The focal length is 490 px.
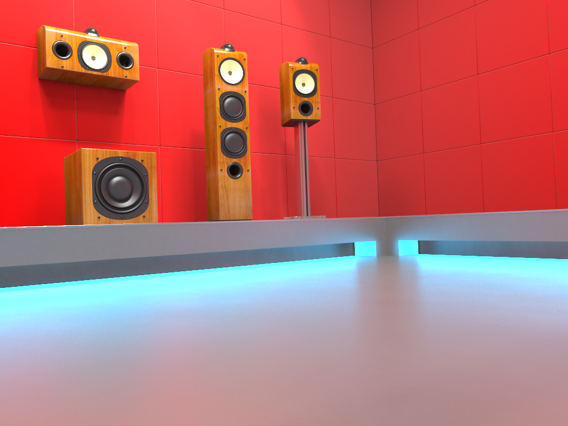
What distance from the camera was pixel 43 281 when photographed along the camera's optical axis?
2.17 m

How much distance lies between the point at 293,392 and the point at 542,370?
370 millimetres

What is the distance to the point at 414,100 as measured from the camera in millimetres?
3986

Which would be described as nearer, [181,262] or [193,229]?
[193,229]

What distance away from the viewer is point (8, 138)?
8.63 feet

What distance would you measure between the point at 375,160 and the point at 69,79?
2.55 metres

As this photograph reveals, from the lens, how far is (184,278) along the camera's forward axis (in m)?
2.19

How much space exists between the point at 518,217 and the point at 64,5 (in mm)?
2754

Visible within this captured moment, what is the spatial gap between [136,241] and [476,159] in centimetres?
250

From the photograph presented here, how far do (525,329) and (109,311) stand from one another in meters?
1.05

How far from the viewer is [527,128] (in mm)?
3247

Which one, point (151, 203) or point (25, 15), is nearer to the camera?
point (151, 203)

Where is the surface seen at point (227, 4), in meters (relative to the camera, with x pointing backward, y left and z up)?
(-3.48, 0.40, 1.47)

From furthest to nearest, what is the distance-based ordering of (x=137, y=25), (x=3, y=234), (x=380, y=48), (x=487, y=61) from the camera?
(x=380, y=48) → (x=487, y=61) → (x=137, y=25) → (x=3, y=234)

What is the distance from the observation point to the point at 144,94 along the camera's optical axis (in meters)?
3.09

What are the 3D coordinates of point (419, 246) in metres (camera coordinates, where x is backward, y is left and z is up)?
(-3.23, -0.89, -0.22)

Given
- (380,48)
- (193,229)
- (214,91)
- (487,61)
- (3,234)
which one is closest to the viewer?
(3,234)

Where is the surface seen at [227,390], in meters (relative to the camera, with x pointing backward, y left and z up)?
(-0.68, 0.08, -0.25)

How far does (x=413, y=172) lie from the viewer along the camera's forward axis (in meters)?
4.01

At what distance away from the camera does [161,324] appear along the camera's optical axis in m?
1.16

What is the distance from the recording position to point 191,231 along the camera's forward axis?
93.7 inches

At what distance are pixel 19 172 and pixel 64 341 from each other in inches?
77.3

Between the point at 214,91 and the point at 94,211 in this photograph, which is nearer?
the point at 94,211
